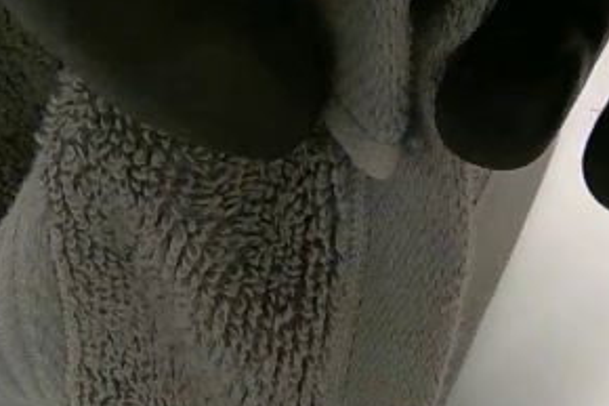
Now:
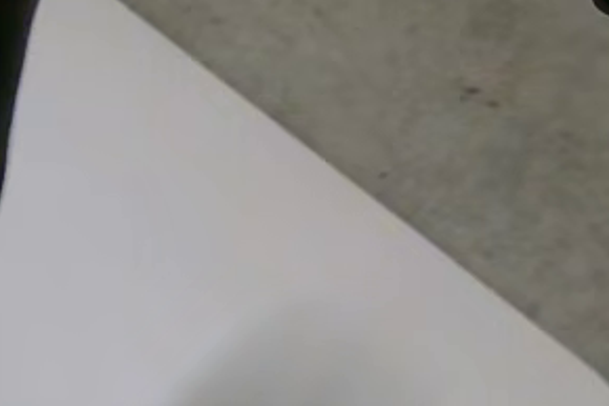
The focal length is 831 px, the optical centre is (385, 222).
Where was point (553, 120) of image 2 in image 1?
out of view
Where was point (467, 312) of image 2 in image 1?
out of view
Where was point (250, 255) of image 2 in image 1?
out of view
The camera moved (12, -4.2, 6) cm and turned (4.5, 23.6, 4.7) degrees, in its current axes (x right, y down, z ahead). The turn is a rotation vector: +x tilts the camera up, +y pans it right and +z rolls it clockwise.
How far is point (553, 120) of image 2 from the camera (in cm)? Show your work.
In image 1: out of view, so can't triangulate
Depth ≈ 56.6 cm
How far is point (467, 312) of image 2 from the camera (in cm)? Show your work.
In image 1: out of view, so can't triangulate
Depth ≈ 55.9 cm
